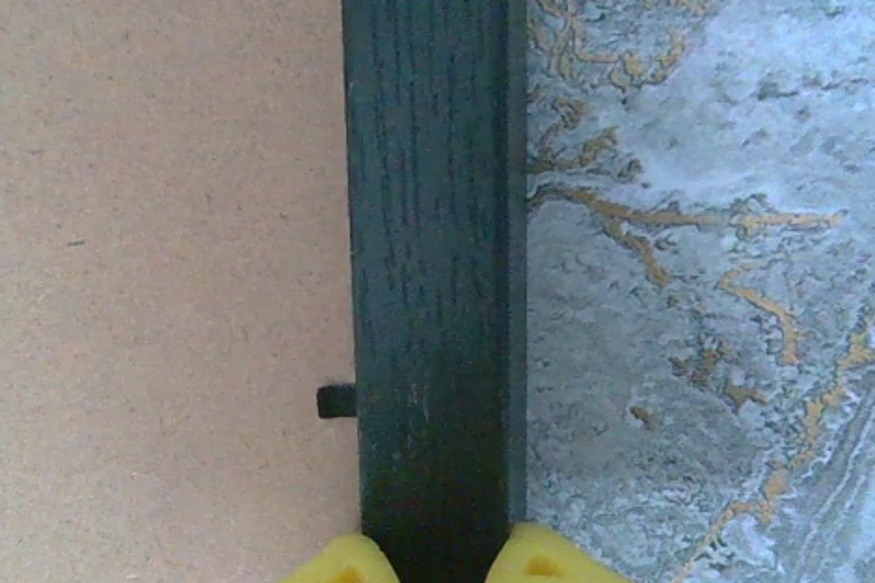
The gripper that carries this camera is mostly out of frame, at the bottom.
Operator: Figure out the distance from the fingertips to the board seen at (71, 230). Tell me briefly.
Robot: My estimate: 8.2 cm.
